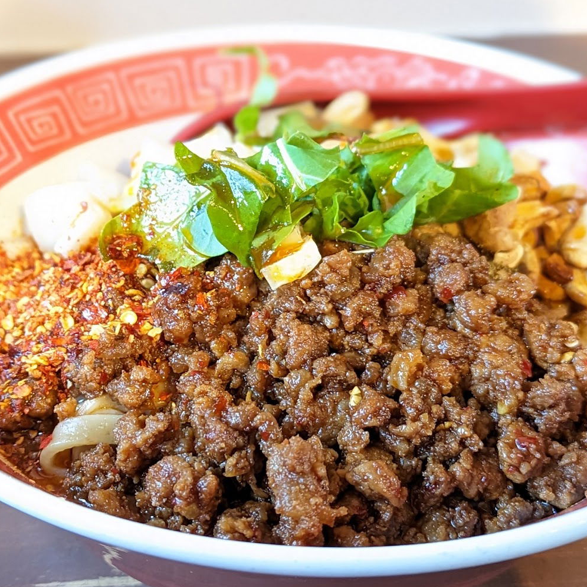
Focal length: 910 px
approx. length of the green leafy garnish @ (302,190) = 8 centimeters.
